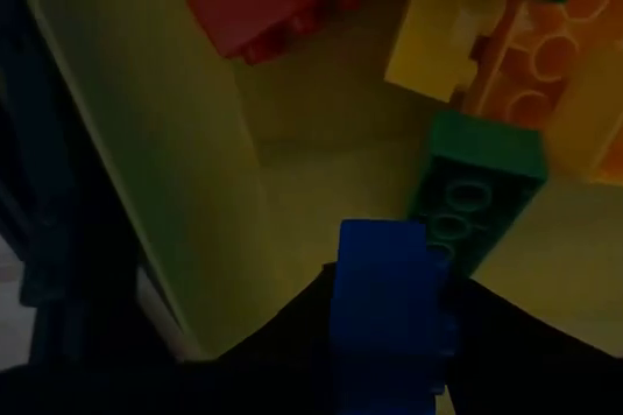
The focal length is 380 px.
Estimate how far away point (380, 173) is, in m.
0.143
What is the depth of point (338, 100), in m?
0.131
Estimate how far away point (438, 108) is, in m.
0.129
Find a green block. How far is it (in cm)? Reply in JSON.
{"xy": [485, 175], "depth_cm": 10.0}
